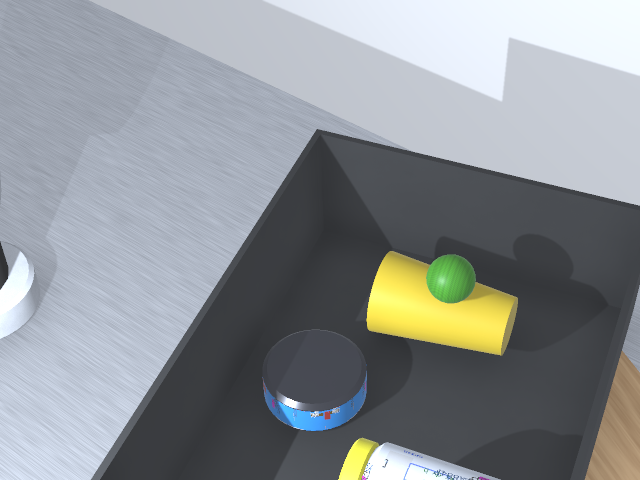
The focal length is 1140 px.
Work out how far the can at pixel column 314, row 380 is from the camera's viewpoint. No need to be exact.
roughly 0.91 m
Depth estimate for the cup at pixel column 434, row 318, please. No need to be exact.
roughly 0.94 m
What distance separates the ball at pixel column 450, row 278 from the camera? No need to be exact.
roughly 0.90 m
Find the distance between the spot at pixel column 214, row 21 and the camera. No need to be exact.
roughly 1.69 m
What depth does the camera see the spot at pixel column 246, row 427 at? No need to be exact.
roughly 0.93 m
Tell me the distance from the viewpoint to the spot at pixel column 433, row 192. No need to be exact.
roughly 1.00 m
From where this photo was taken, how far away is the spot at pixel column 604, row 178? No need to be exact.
roughly 1.38 m
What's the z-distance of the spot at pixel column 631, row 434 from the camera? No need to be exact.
roughly 0.92 m
